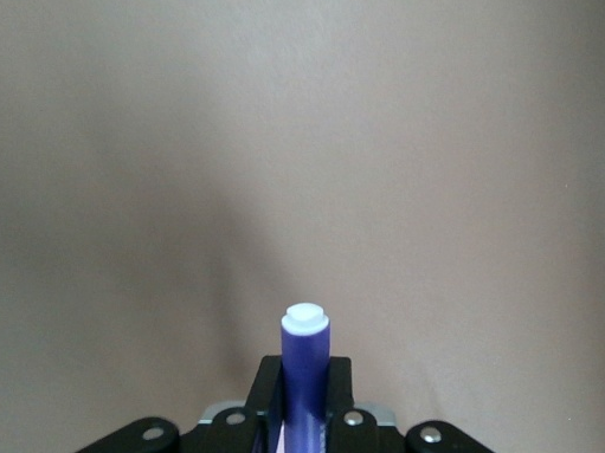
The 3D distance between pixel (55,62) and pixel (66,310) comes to 0.172 m.
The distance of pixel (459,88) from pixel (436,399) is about 0.274 m.
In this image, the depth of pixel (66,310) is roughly 0.344 m.
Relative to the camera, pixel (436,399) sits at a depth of 0.414 m.
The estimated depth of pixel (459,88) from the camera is 0.331 m.
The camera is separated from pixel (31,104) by 0.301 m.
